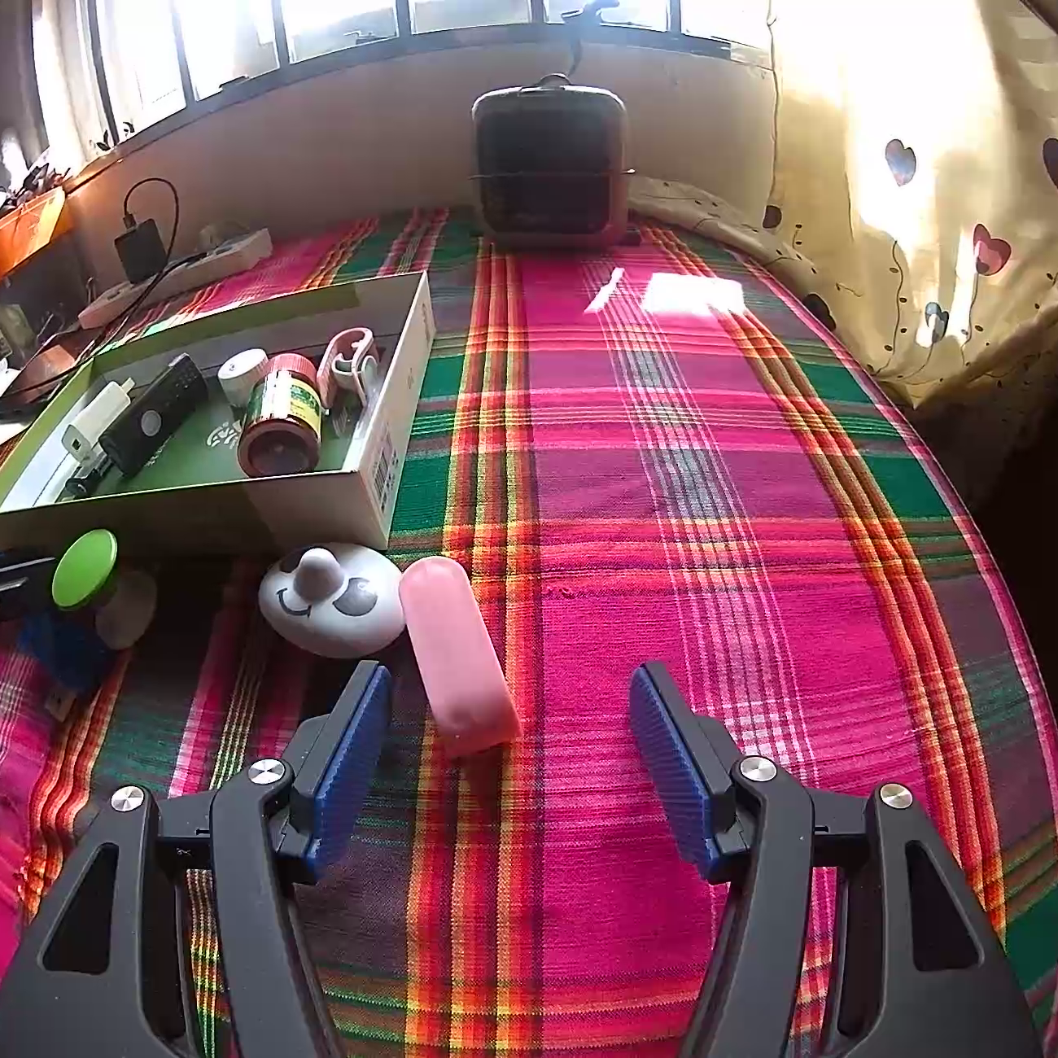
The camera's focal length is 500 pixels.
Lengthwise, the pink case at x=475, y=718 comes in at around 0.049 meters.
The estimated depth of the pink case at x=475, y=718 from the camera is 0.105 meters.
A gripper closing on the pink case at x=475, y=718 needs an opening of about 0.017 meters.
